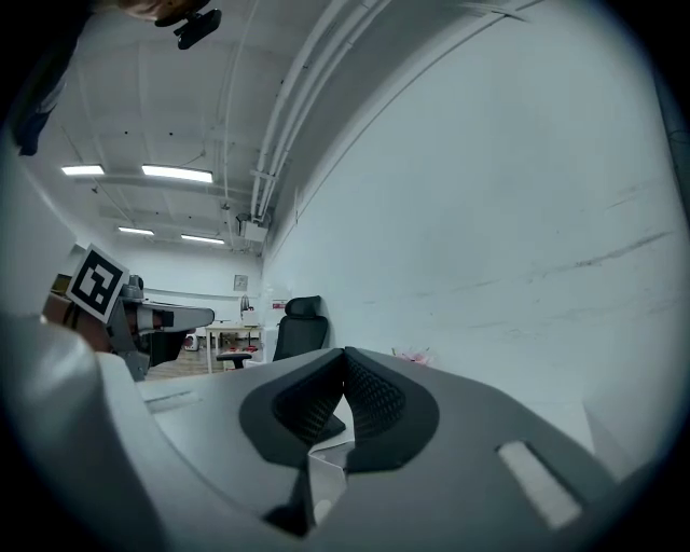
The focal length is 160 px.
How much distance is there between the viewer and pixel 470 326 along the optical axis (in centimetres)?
36.5

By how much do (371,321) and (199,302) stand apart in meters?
5.909

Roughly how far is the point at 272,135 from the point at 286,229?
137.3 cm

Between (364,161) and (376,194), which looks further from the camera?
(364,161)

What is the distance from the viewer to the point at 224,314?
442.8 cm

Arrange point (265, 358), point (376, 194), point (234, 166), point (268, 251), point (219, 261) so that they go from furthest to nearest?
point (219, 261) > point (268, 251) > point (234, 166) > point (265, 358) > point (376, 194)

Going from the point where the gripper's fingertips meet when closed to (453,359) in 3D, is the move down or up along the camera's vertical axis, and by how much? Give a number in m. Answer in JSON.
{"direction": "down", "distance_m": 0.203}

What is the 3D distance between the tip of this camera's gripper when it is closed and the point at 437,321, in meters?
0.462

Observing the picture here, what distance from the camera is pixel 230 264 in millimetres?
4844

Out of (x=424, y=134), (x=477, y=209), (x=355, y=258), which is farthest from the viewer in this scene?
(x=355, y=258)

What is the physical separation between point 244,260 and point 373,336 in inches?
226.45

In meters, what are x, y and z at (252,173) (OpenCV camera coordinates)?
(-1.177, -1.247, 1.728)

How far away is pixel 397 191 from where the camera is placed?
2.097 ft

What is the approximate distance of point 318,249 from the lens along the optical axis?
4.176ft

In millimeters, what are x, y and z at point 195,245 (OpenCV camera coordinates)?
(-5073, -866, 4338)

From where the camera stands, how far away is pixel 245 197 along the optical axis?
10.019 ft

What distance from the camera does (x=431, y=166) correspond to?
498 mm

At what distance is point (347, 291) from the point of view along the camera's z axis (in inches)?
34.32

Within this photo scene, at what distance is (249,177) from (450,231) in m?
3.596

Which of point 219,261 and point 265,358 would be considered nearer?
point 265,358

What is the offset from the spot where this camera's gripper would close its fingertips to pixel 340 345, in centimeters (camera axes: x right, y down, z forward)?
(-2.2, 37.0, 76.5)

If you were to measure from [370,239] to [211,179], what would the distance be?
2.551m

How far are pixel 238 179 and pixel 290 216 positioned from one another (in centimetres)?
169.8

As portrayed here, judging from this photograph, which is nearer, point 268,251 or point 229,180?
point 229,180

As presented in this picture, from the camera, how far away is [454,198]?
43.3cm

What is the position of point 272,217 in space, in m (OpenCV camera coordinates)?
(-1.815, -1.333, 3.743)

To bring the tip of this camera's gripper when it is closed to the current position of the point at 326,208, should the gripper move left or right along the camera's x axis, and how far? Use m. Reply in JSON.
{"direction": "left", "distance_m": 0.144}
